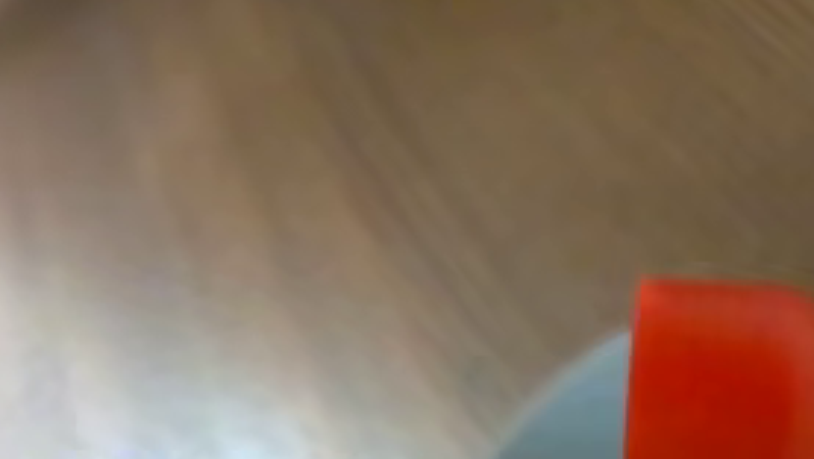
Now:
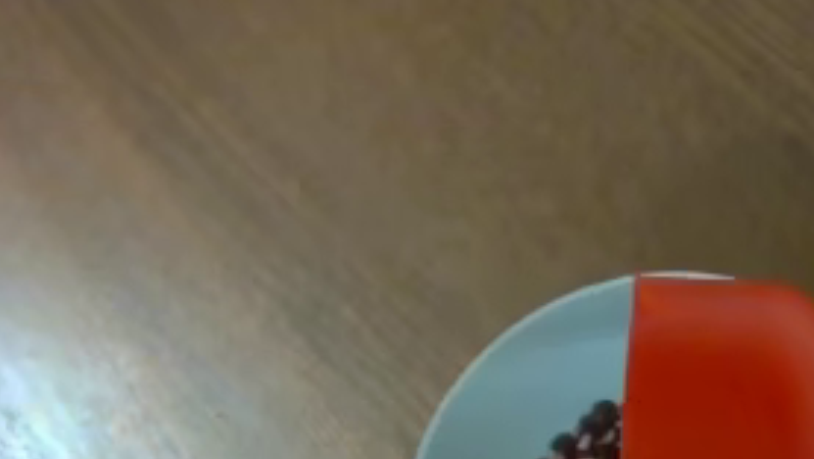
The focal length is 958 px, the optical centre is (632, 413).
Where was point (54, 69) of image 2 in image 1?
[312, 156]
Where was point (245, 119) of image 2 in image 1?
[449, 193]
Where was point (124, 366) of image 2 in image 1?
[309, 411]
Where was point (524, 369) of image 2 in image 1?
[600, 404]
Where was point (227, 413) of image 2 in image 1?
out of view
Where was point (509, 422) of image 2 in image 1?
out of view
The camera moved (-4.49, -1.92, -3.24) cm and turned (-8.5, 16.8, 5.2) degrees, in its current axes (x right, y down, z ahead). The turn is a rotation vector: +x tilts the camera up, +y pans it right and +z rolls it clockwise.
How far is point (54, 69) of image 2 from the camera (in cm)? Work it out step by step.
Same point in image 1: (312, 156)
Lens distortion: small
Without the rotation = (312, 156) rotated by (8.5, -16.8, -5.2) degrees = (-114, -12)
Parallax in x = -114 - 54 = -168 px
Pixels from centre = -114 - 632 = -746 px
Depth = (focal length * move right - pixels from centre * move ahead) / parallax = (958 * (-4.49) - (-746) * (-3.24)) / (-168) = (-4301.42 - 2417.04) / (-168) = -6718.46 / (-168) = 40.0 cm
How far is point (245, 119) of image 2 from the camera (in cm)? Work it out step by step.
Same point in image 1: (449, 193)
Lens distortion: small
Without the rotation = (449, 193) rotated by (8.5, -16.8, -5.2) degrees = (82, 36)
Parallax in x = 82 - 245 = -163 px
Pixels from centre = 82 - 632 = -550 px
Depth = (focal length * move right - pixels from centre * move ahead) / parallax = (958 * (-4.49) - (-550) * (-3.24)) / (-163) = (-4301.42 - 1782) / (-163) = -6083.42 / (-163) = 37.3 cm
